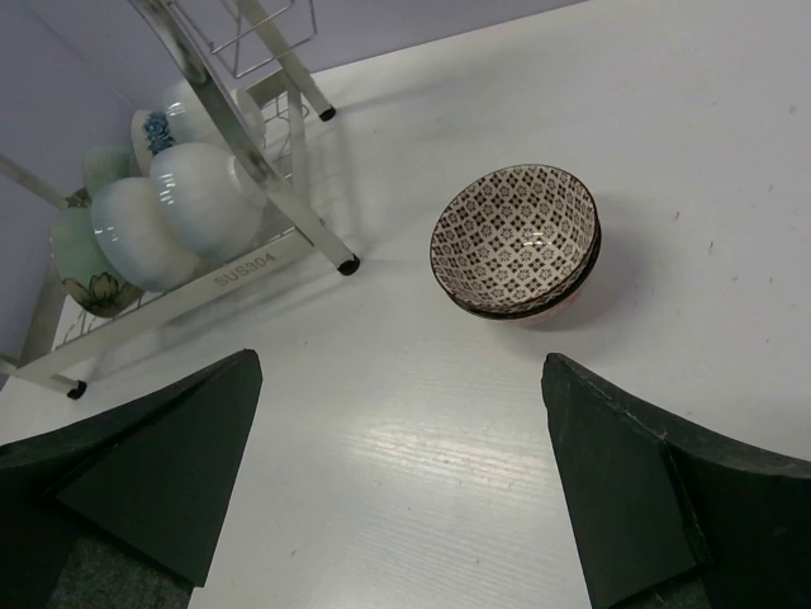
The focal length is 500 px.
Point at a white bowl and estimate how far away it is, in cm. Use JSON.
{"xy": [133, 234], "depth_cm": 45.3}
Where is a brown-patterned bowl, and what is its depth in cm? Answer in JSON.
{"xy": [513, 237], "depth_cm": 39.3}
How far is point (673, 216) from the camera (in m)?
0.375
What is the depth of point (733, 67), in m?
0.416
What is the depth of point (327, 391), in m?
0.435
